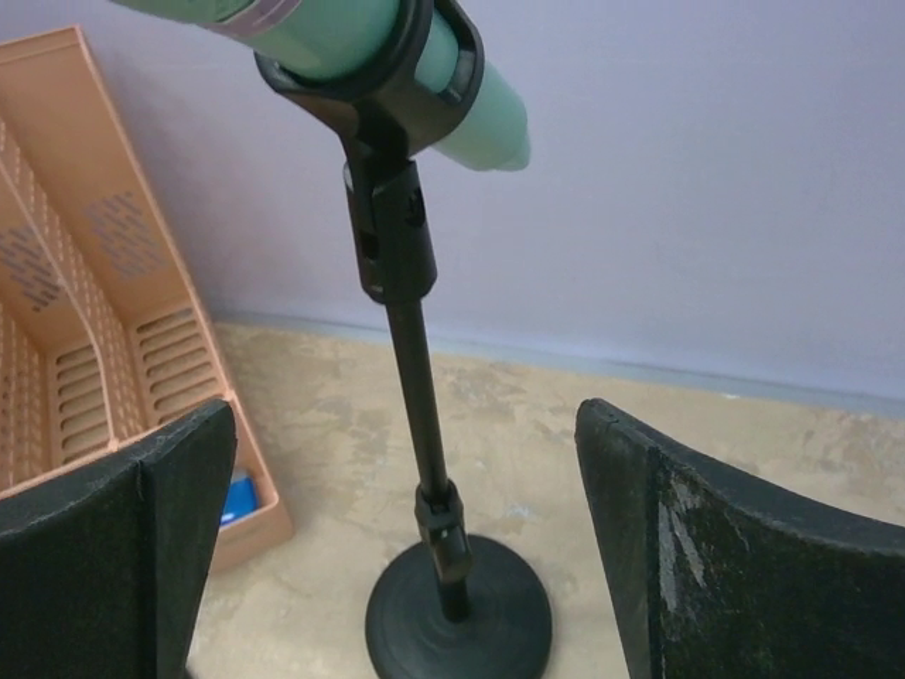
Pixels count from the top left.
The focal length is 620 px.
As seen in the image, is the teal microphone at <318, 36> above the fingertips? Yes.
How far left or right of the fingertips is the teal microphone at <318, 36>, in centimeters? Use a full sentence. I need to move sideways to line up with the teal microphone at <318, 36>, and the move is 1.7 centimetres left.
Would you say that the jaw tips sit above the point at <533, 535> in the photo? Yes.
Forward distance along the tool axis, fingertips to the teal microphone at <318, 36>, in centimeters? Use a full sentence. Ignoring sideways offset, the teal microphone at <318, 36> is ahead of the fingertips along the gripper's pointing direction by 4.2 centimetres.
